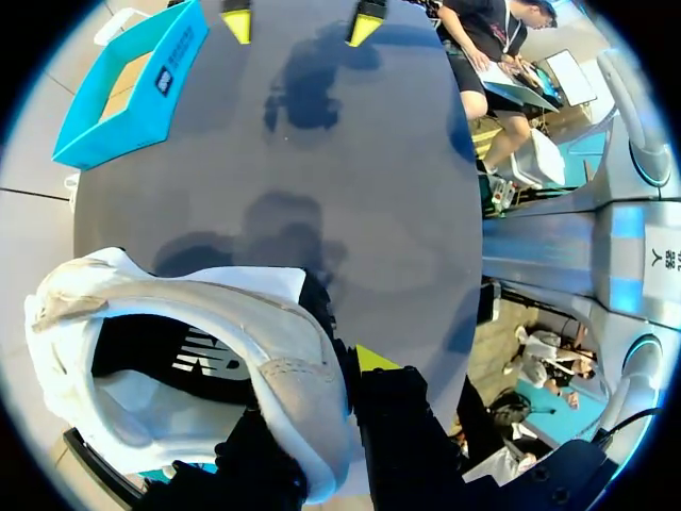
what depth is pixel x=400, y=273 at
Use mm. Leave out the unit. 384
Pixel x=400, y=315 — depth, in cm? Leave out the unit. 39.1
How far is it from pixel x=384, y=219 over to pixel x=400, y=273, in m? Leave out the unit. 0.097
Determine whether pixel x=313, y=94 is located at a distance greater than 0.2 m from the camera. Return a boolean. True
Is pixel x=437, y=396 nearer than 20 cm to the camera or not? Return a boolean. False
